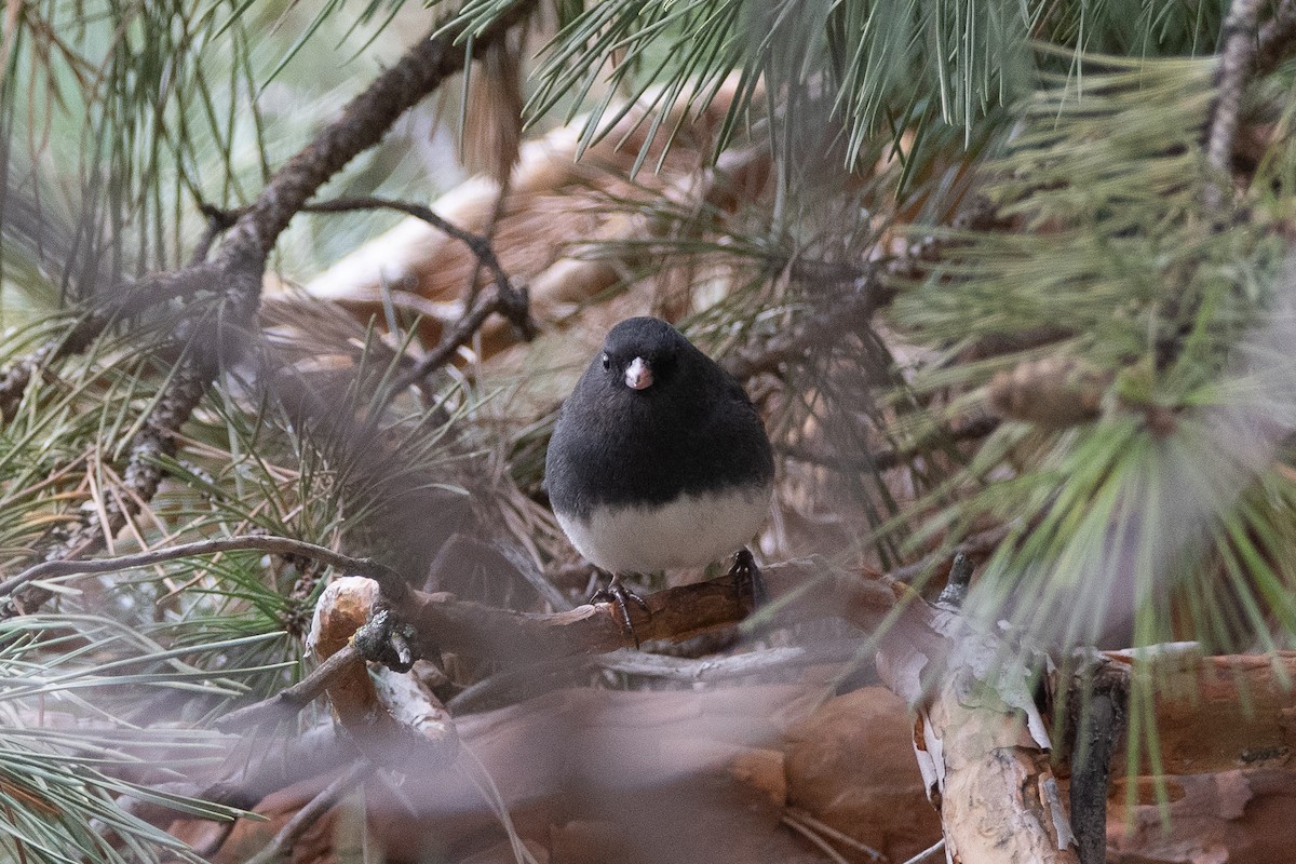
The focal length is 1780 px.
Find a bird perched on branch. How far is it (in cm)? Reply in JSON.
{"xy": [659, 460], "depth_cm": 60.0}
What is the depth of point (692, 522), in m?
0.594
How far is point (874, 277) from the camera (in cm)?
69.6
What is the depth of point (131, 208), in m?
0.654
